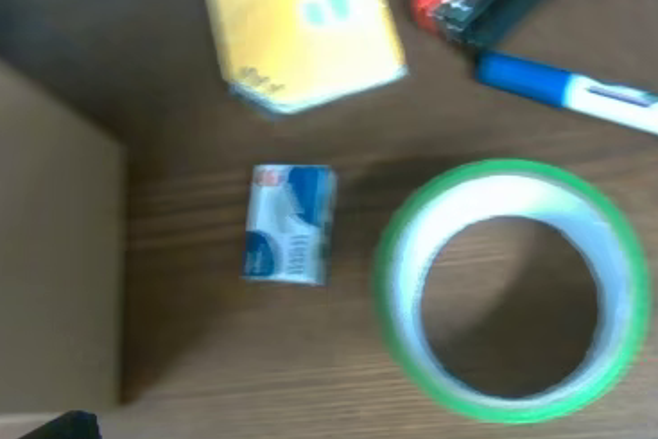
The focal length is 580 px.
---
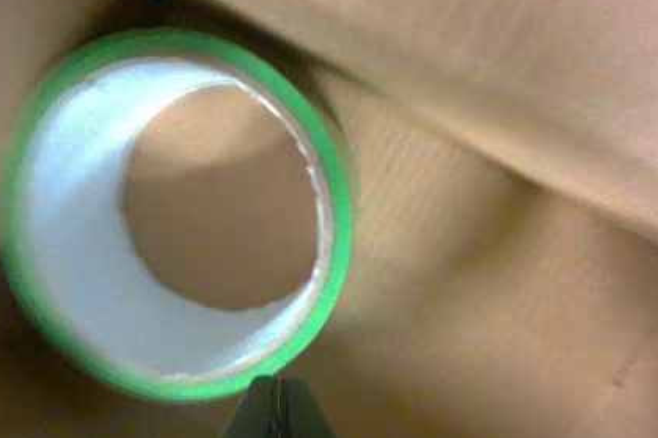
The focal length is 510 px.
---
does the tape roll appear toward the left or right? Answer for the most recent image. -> left
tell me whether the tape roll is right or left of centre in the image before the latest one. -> right
